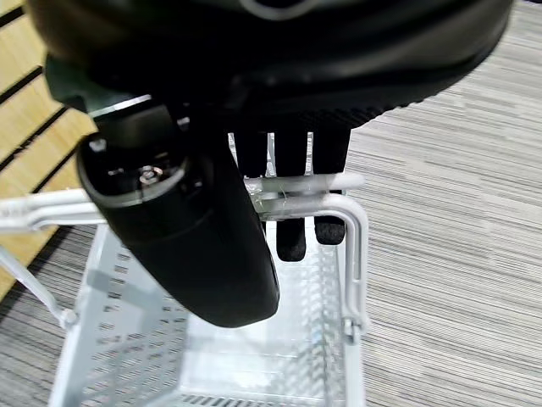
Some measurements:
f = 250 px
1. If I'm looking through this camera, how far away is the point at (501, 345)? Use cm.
~58.2 cm.
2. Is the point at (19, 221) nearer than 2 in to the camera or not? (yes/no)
No.
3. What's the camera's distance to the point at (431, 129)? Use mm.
~997 mm.
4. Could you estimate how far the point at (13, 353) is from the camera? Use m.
~0.538 m.
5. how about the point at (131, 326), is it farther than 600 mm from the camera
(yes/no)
No.
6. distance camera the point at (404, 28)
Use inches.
~1.8 in.
